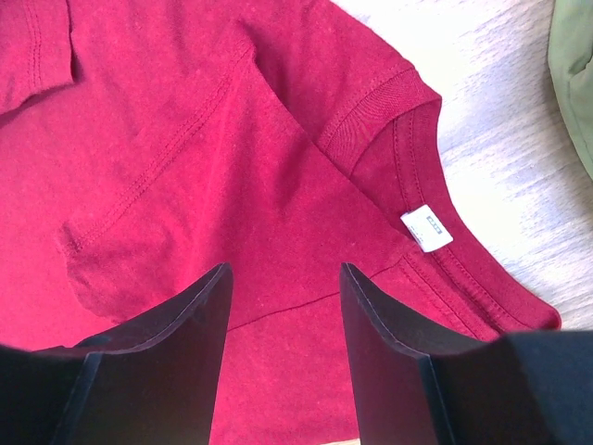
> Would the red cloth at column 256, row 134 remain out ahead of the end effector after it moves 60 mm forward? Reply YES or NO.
YES
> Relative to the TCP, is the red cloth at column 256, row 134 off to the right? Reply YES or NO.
NO
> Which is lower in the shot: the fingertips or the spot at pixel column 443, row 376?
the spot at pixel column 443, row 376
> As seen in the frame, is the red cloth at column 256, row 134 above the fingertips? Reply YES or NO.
YES
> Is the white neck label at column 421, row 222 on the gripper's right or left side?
right
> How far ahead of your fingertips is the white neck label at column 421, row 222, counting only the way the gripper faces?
5.1 cm
